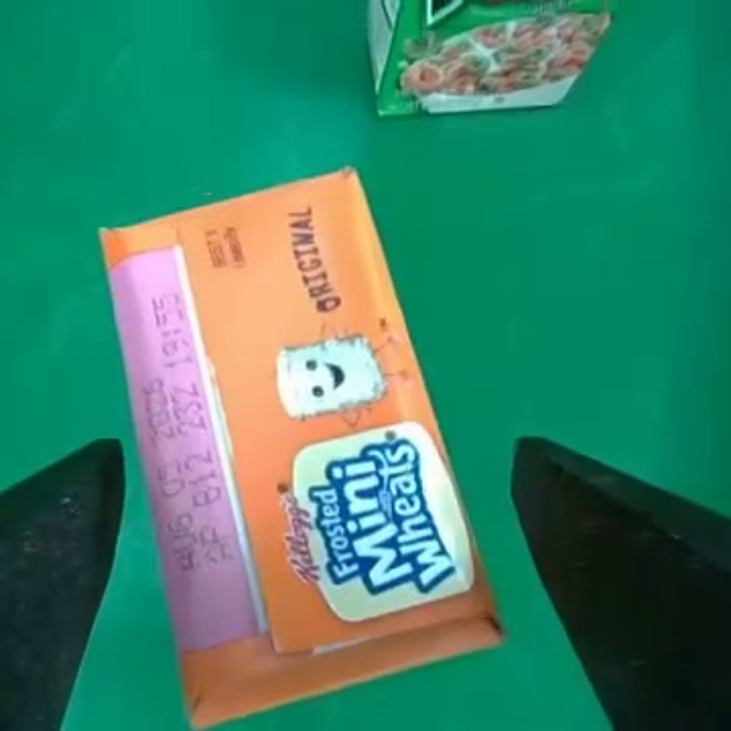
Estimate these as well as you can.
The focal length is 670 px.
For the jaws to point directly at the orange cereal box near column 307, row 457, the camera frame direction is up.
